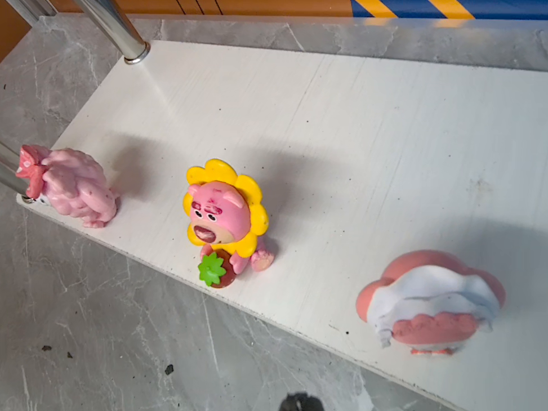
Along its longest axis, how long is the pink pig seen at (x=63, y=174)? -> 6.9 cm
